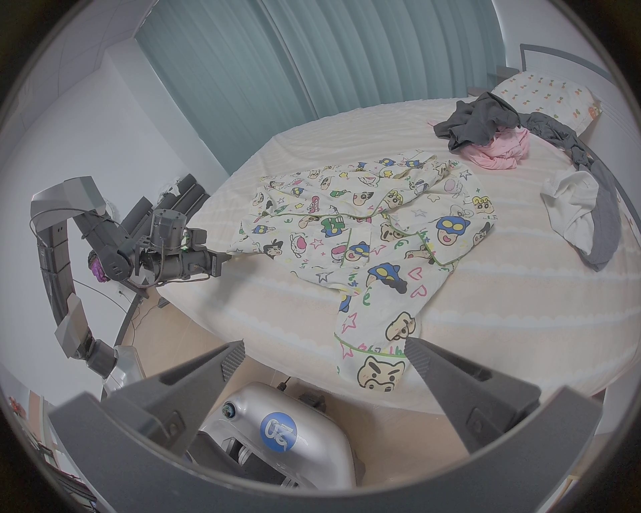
The distance between the lens and the spot at (345, 147) is 573 mm.
The distance between the lens and the spot at (381, 108) is 830 mm.
The distance between the lens and the spot at (294, 191) is 466 mm.
The distance between the lens and the spot at (436, 273) is 205 mm.
